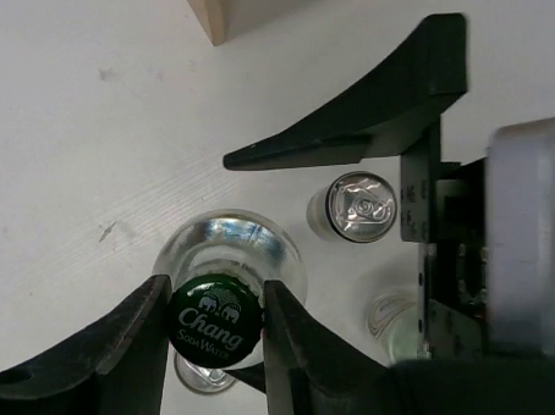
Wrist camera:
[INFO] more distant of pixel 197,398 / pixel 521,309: pixel 197,398
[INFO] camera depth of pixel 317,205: 42.6 centimeters
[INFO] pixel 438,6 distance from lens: 54.3 centimeters
